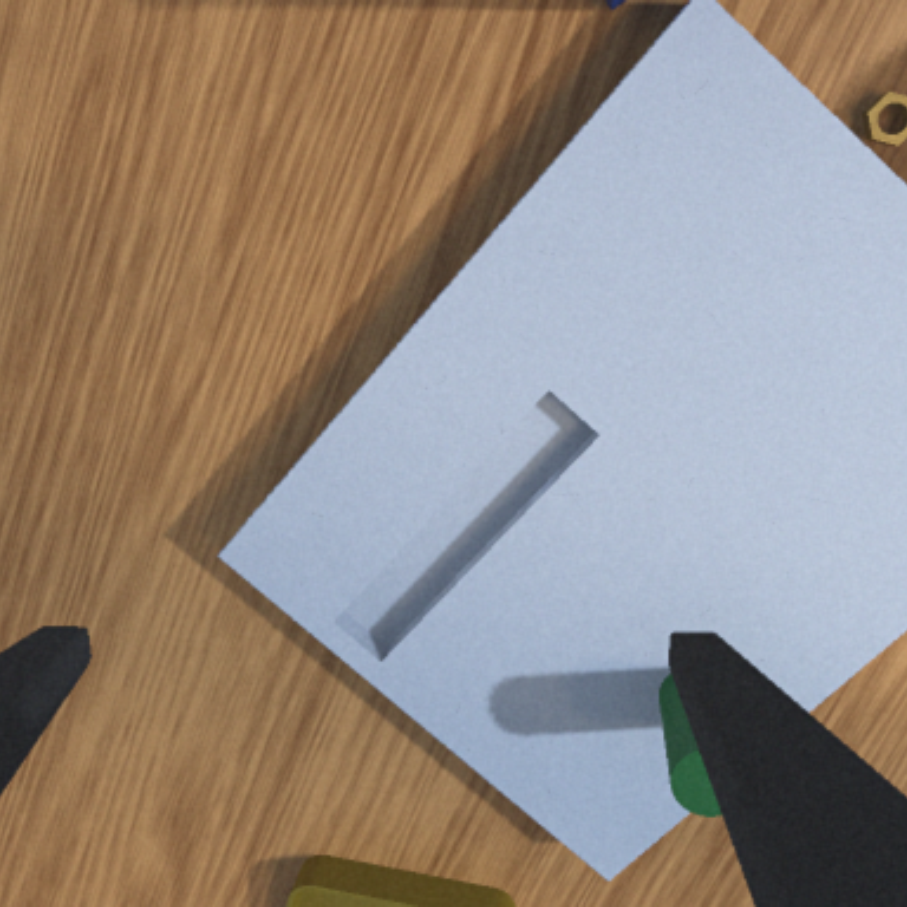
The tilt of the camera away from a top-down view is 18 deg.
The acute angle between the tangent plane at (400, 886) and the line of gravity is 0 deg.
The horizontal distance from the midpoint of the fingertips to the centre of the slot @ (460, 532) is 52 mm.
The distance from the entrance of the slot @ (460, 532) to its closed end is 10 mm.
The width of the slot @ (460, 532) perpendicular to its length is 20 mm.
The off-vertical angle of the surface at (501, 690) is 90 deg.
